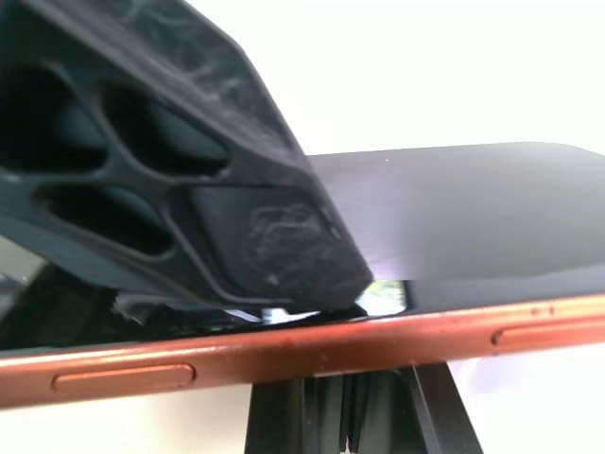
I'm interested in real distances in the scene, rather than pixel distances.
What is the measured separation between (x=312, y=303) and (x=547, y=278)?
4.2cm

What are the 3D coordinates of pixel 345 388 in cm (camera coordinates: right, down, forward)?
(0.9, 2.9, 6.7)

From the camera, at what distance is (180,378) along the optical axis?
58 millimetres

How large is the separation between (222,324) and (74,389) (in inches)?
0.94

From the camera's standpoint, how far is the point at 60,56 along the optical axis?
36 millimetres

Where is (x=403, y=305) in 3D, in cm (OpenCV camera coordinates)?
(1.8, 1.3, 6.3)

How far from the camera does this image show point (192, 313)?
0.200ft

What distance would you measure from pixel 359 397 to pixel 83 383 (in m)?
0.045

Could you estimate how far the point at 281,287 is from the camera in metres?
0.057

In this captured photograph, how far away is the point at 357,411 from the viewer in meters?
0.068

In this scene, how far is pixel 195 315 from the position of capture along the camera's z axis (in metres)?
0.061

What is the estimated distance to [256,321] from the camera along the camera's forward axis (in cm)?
6.1

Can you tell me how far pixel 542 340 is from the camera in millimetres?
58

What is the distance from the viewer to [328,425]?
0.068m

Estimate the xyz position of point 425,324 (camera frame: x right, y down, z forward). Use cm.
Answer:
(2.0, 1.5, 5.8)

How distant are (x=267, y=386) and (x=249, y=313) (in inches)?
0.49
